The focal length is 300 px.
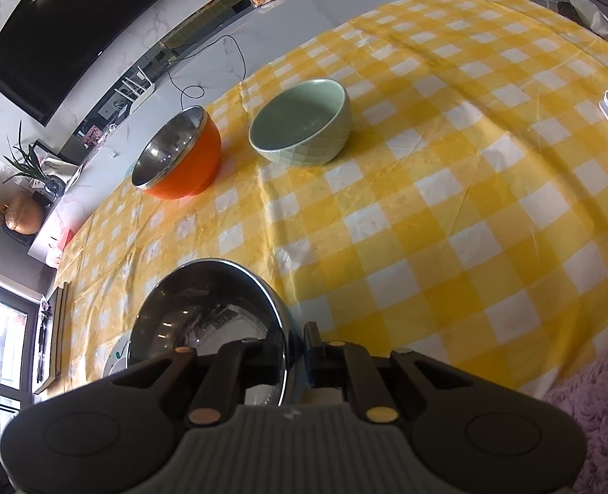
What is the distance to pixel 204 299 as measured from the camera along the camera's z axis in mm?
187

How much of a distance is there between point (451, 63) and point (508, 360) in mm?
312

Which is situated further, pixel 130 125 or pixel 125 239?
pixel 130 125

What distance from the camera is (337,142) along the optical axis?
0.249 meters

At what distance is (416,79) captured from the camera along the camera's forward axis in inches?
11.17

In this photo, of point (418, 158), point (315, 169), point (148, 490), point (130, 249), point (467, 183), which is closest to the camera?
point (148, 490)

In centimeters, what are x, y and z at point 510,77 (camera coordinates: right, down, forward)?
(22.0, -18.1, 22.6)

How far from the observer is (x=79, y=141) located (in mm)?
1567

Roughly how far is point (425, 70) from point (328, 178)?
0.183m

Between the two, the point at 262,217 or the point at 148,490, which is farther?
the point at 262,217

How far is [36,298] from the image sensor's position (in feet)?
5.990

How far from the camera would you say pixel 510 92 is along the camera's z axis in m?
0.219

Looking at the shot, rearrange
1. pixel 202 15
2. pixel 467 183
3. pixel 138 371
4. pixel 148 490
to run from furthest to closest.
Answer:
pixel 202 15 > pixel 467 183 > pixel 138 371 > pixel 148 490

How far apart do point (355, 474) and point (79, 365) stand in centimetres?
51.6

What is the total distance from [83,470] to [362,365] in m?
0.074

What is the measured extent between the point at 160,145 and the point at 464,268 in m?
0.394

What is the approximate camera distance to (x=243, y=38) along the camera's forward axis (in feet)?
3.977

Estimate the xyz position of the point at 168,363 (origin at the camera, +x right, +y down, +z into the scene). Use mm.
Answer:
(-40, 34, 78)

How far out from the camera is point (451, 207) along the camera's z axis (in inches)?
8.11

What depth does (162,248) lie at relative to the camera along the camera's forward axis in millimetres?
361

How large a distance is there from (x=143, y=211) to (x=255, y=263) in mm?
286

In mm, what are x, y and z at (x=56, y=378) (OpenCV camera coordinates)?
(-470, 246, 389)

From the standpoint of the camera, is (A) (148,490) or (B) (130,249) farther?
(B) (130,249)
